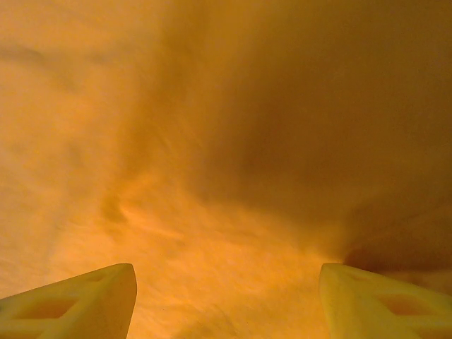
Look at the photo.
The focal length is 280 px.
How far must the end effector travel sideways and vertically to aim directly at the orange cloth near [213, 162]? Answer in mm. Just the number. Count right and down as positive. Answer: [-6, -27]
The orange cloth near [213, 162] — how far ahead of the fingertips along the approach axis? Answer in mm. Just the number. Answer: 35
